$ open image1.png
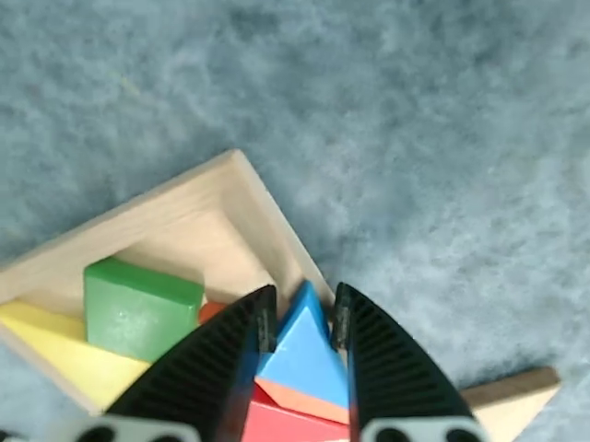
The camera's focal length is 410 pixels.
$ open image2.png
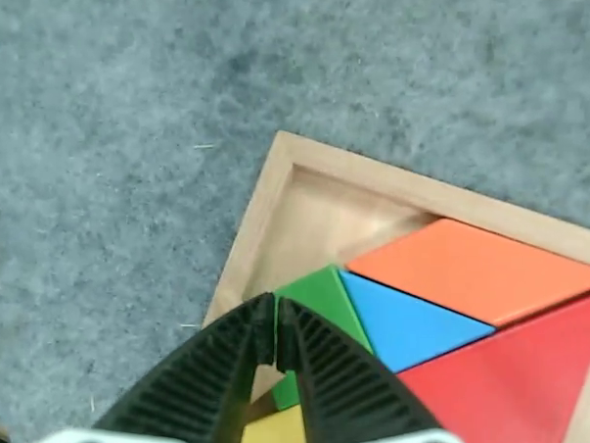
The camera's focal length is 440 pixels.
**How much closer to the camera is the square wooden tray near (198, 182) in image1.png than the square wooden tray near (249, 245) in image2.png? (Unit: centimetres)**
4.2cm

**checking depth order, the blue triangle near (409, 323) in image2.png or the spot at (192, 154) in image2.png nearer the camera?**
the blue triangle near (409, 323) in image2.png

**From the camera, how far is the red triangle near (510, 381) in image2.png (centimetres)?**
12.2cm

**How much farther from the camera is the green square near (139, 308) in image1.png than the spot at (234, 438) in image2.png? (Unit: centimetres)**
3.8cm

